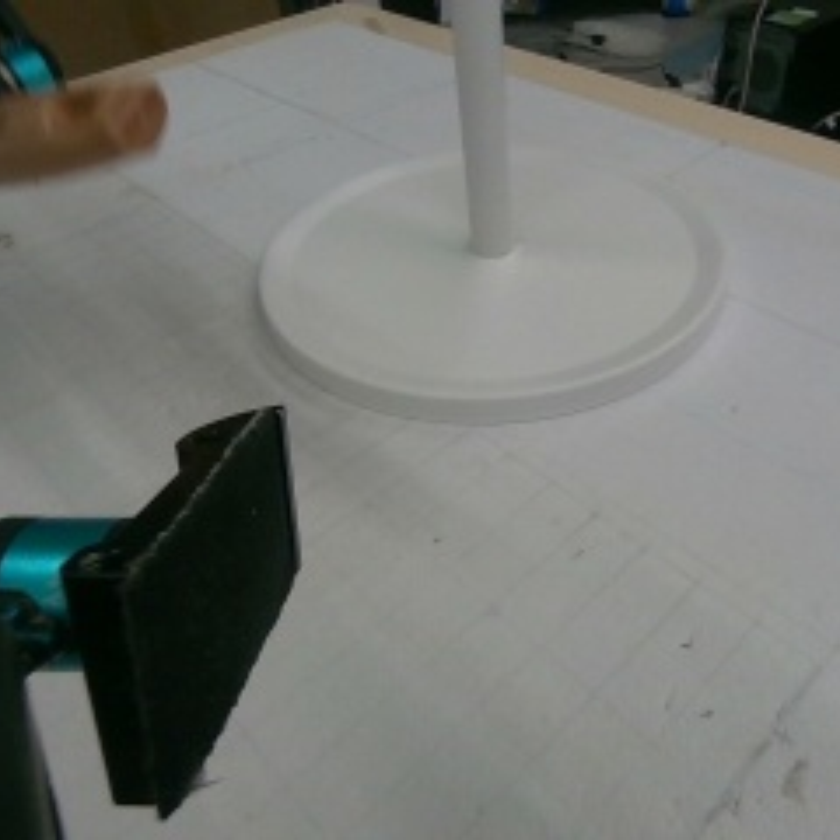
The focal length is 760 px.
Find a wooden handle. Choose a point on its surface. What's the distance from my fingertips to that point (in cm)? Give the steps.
Where the fingertips would meet: at (563, 463), depth: about 11.2 cm
Wooden handle: at (26, 138), depth: about 21.1 cm
Forward = object depth - fingertip depth = 21.1 - 11.2 = 9.9 cm
Right of the fingertips: about -14.2 cm
Down from the fingertips: about -8.5 cm
Distance = sqrt(forward^2 + right^2 + down^2) = sqrt(9.9^2 + (-14.2)^2 + (-8.5)^2) = 19.3 cm
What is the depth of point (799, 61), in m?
1.40
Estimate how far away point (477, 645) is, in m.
0.21
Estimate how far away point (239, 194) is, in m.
0.42
